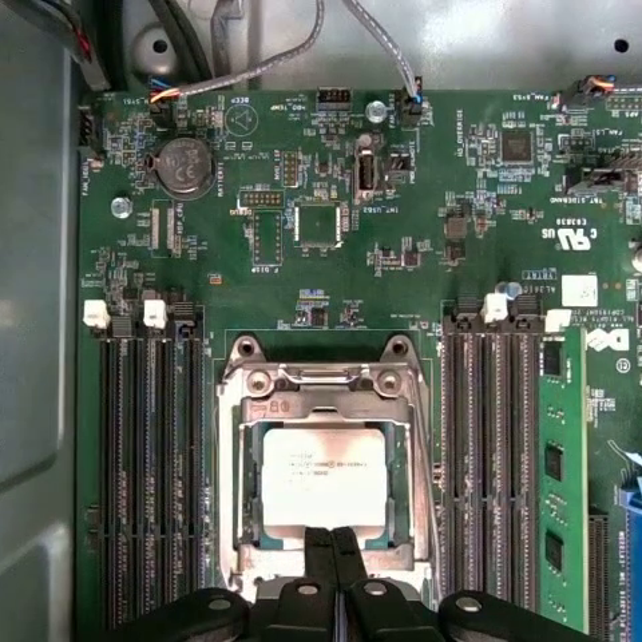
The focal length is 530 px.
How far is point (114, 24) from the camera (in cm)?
21.3
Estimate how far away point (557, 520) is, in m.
0.174
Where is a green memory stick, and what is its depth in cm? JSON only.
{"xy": [553, 468], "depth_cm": 17.5}
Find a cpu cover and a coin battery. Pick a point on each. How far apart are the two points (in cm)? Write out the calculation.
Cpu cover: at (321, 387), depth ~ 18.9 cm
Coin battery: at (185, 167), depth ~ 19.0 cm
Difference across the image ~ 9.3 cm
Depth difference = 19.0 - 18.9 = 0.1 cm
Straight-line distance = sqrt(difference across the image**2 + depth difference**2) = sqrt(9.3**2 + 0.1**2) = 9.3 cm
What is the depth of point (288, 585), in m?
0.109
